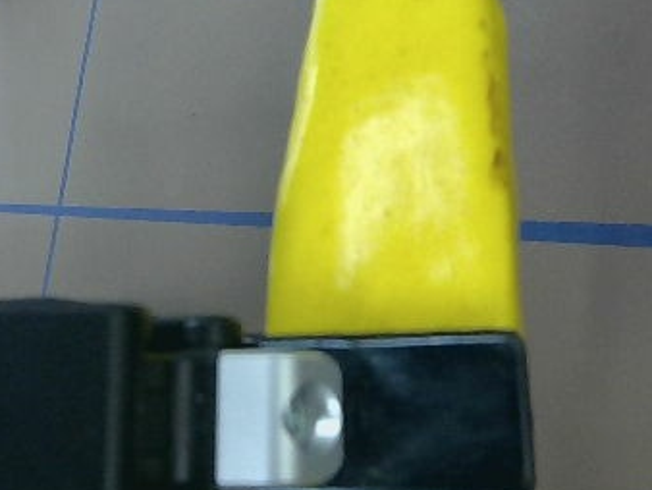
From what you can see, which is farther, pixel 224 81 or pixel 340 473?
pixel 224 81

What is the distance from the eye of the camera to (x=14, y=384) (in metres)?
0.092

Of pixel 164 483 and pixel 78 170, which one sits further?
pixel 78 170

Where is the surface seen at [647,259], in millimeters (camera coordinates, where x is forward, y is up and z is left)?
(389, -6, -139)

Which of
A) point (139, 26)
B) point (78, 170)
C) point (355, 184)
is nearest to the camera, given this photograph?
point (355, 184)

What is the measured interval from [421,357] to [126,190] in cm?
70.7

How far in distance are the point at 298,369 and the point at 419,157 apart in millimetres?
33

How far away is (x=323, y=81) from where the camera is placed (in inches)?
4.78

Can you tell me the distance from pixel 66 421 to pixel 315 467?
0.027m

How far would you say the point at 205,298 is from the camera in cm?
65.8

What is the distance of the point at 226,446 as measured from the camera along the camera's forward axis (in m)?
0.100

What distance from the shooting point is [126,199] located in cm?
77.9

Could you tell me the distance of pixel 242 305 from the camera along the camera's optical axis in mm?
619

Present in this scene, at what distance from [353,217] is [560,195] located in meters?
0.330

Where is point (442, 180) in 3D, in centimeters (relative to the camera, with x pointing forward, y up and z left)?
(11.4, 0.8, -1.5)

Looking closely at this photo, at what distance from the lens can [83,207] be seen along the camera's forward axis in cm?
84.4

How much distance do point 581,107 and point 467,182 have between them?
333 millimetres

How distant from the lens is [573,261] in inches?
16.45

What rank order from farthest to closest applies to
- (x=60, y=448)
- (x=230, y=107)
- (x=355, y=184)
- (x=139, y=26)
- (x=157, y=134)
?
(x=139, y=26) > (x=157, y=134) > (x=230, y=107) > (x=355, y=184) > (x=60, y=448)

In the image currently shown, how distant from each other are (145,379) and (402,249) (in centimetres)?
3.6

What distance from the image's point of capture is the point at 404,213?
115 millimetres

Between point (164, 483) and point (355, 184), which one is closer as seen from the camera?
point (164, 483)

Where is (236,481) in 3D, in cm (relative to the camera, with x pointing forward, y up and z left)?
(9.9, -2.5, 1.0)
